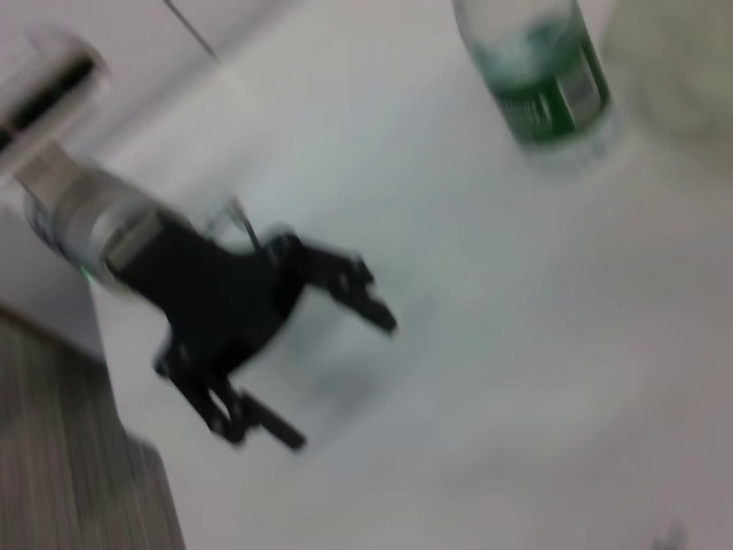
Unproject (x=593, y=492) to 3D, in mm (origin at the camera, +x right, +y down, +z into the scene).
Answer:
(96, 95, 307)

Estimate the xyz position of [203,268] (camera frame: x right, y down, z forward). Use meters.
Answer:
(-0.078, -0.004, 0.316)

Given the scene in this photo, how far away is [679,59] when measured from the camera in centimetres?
40.3

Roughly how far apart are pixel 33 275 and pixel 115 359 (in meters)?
0.40

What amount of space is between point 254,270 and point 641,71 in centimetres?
24.1

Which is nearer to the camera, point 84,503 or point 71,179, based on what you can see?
point 71,179

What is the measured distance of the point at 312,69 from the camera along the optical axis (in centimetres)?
67.1

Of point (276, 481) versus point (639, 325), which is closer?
point (639, 325)

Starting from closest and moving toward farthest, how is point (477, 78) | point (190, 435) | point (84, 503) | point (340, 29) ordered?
point (190, 435), point (477, 78), point (340, 29), point (84, 503)

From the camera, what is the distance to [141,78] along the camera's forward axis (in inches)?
30.72

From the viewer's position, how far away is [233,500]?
1.326ft

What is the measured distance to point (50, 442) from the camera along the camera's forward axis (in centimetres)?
173.6

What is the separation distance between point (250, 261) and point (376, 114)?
0.947 feet

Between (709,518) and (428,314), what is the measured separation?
0.602 feet

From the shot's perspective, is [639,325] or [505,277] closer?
[639,325]

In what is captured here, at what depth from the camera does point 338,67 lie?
647 mm

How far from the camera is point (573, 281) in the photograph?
1.234ft

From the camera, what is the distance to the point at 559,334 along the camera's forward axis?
361 millimetres

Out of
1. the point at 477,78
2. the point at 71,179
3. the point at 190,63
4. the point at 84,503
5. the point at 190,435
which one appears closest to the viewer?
the point at 71,179

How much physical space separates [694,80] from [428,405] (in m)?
0.23

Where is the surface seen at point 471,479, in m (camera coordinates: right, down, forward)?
(0.047, 0.098, 0.338)

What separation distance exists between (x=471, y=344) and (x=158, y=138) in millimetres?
498

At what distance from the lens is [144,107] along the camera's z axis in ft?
2.62
